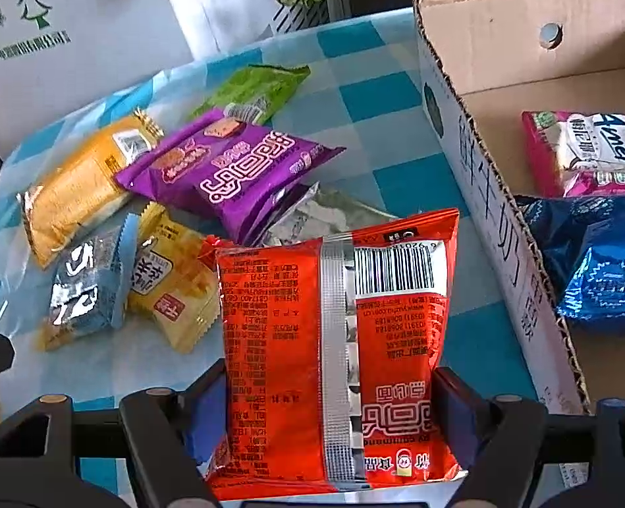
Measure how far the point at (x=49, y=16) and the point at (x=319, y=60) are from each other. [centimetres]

about 31 cm

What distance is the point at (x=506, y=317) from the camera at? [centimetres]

about 23 cm

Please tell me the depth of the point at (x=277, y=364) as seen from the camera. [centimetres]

about 13 cm

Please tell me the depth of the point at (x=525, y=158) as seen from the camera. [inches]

about 11 in

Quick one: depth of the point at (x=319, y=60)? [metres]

about 0.41 m

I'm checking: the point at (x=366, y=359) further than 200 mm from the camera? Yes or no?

no

